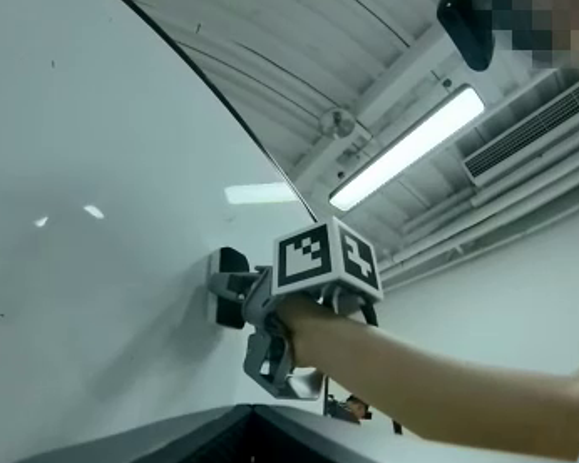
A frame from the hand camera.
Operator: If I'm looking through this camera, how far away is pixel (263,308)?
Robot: 21.3 cm
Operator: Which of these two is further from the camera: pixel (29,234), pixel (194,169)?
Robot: Pixel (194,169)
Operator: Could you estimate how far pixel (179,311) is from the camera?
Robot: 26.6 cm
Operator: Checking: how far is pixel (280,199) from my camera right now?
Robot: 58.0 cm
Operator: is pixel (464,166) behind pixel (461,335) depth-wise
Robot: No
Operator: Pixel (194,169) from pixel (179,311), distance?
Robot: 21.1 cm
